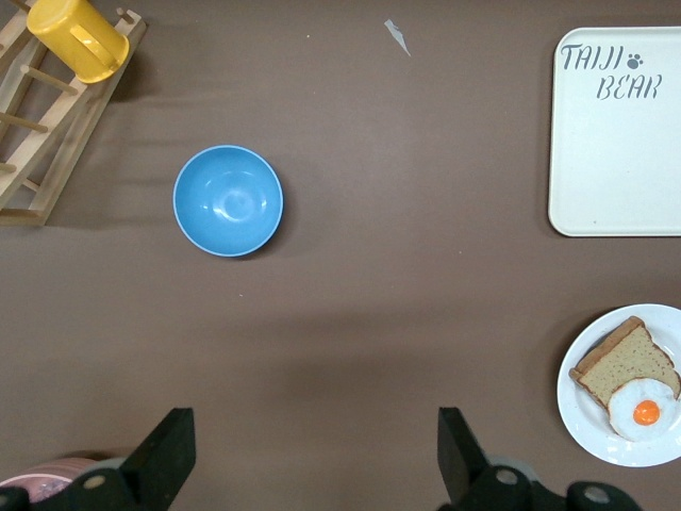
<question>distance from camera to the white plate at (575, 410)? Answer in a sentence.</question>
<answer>In this image, the depth of the white plate at (575, 410) is roughly 545 mm.</answer>
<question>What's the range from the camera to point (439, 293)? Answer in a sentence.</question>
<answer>The estimated depth of point (439, 293) from the camera is 560 mm.</answer>
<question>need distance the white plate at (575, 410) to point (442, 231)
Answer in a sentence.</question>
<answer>The direct distance between the white plate at (575, 410) and point (442, 231) works out to 297 mm.</answer>
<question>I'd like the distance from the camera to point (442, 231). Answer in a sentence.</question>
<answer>The camera sees point (442, 231) at a depth of 554 mm.</answer>
